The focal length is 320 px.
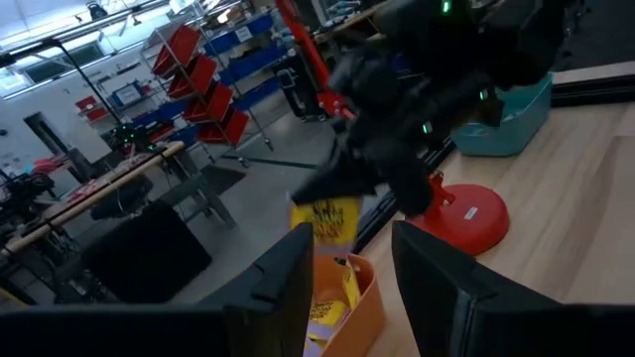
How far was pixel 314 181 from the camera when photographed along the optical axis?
0.30 m

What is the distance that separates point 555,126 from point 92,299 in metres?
2.71

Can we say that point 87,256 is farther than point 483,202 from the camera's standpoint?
Yes

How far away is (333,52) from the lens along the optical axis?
3443 mm

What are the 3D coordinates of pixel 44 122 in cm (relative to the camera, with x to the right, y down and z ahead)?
(-347.7, -74.3, 400.9)

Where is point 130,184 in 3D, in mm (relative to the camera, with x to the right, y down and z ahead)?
(-1548, 30, 2612)

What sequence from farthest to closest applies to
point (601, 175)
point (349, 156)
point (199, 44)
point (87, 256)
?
1. point (199, 44)
2. point (87, 256)
3. point (601, 175)
4. point (349, 156)

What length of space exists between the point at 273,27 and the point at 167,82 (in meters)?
1.63

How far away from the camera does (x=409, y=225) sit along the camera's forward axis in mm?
101

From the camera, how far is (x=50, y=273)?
2.10 m

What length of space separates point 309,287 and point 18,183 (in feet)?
10.18

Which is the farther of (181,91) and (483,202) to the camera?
(181,91)

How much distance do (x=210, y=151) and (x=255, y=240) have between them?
8.824 ft

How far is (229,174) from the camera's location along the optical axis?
4.07m

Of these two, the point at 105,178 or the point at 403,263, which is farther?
the point at 105,178

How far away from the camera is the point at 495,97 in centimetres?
28.7

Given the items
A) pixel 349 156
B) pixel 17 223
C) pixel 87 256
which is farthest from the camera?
pixel 17 223

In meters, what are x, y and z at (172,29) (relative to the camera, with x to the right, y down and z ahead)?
(-1.612, -1.663, 3.482)

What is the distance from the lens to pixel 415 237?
0.296 ft

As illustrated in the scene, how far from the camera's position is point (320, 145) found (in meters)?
3.55

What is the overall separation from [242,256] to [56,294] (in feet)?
4.12

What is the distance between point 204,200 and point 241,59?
7.378 feet

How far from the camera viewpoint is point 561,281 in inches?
13.82
